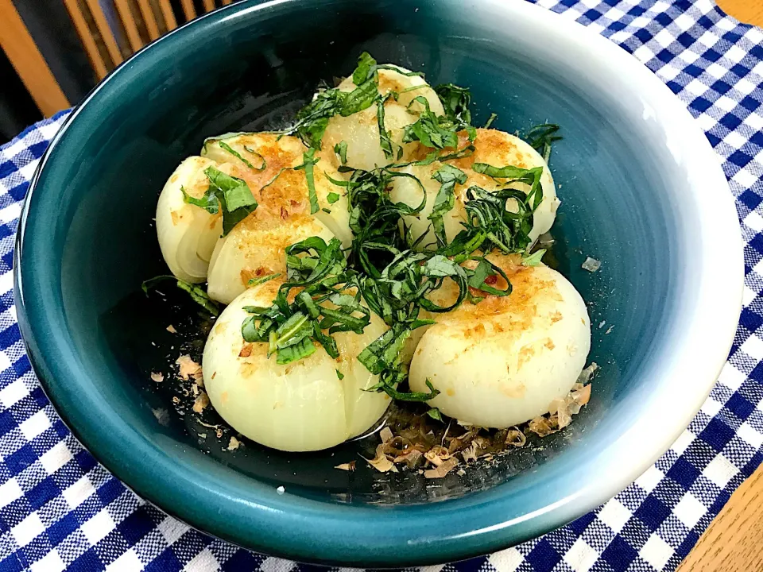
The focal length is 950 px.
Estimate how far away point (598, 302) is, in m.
0.401
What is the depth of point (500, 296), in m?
0.367
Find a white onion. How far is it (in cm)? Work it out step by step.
Position in the image: (292, 386)
Opposite edges: (204, 354), (381, 415)
Size in the image = sqrt((381 - 204)^2 + (415 - 354)^2) = 187 px
Actual size ≈ 7.0 cm
Depth = focal length * actual size / size in the image = 950 * 7.0 / 187 = 35.6 cm
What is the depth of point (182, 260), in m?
0.401
